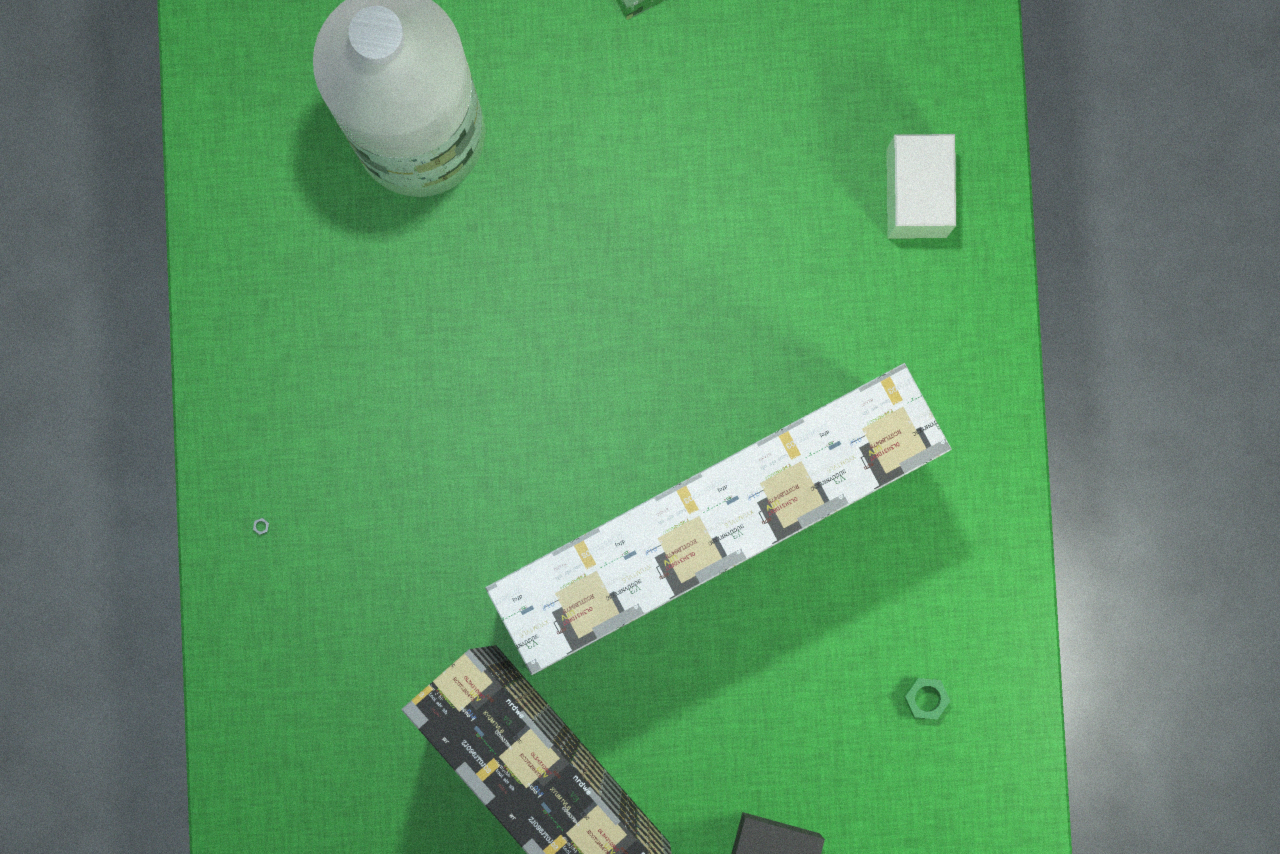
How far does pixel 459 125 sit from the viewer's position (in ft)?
5.54

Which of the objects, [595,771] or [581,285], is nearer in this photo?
[595,771]

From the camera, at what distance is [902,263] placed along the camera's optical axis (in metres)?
1.84

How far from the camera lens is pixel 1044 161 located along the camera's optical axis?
2.71 meters

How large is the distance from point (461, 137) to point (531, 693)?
1.152 ft

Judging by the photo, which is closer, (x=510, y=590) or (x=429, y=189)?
(x=510, y=590)

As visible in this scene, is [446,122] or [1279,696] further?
[1279,696]

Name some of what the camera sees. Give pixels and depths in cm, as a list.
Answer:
- block (921, 186): 178.3 cm
- nut (940, 704): 180.5 cm

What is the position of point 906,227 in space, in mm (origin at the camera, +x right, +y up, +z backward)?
(172, 129, -1789)

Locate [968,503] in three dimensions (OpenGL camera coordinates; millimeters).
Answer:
(217, -51, -1828)

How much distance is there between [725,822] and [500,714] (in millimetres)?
332

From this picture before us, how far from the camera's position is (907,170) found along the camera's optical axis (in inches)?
70.21

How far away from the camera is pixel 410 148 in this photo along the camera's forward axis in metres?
1.66

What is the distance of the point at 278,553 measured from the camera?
182.5cm

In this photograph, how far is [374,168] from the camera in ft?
5.79

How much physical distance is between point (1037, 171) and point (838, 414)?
44.68 inches

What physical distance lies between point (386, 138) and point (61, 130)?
46.13 inches

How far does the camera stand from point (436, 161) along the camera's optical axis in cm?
172.9
